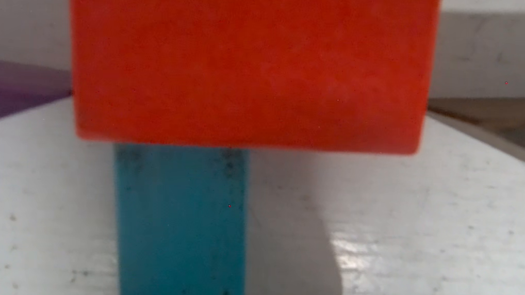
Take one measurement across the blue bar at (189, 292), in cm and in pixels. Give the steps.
True span ≈ 2.8 cm
Opposite edges: (119, 292), (244, 292)
Apparent span = 244 - 119 = 125 px
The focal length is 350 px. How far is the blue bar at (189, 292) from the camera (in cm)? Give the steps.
Depth = focal length × true span / apparent span = 350 × 2.8 / 125 = 7.8 cm
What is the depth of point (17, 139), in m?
0.087
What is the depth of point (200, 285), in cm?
7.9
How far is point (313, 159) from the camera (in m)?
0.090
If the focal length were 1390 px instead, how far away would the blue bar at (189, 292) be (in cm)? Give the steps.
Depth = focal length × true span / apparent span = 1390 × 2.8 / 125 = 31.1 cm
